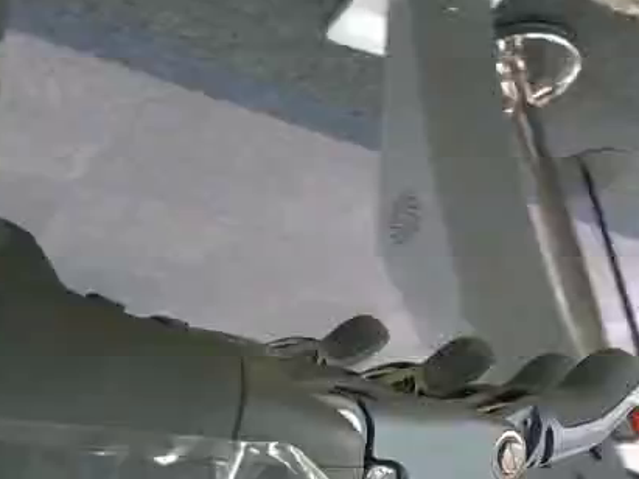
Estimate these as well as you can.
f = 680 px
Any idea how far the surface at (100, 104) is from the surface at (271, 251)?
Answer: approx. 2.7ft
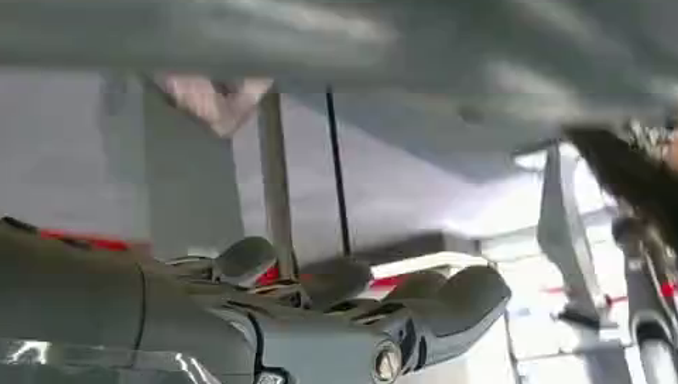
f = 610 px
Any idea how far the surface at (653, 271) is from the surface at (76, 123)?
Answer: approx. 6.4ft
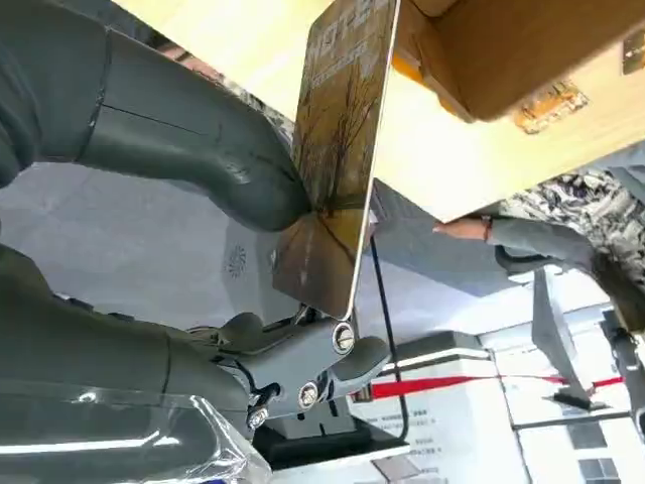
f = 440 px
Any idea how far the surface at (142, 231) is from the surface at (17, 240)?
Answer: approx. 1.7ft
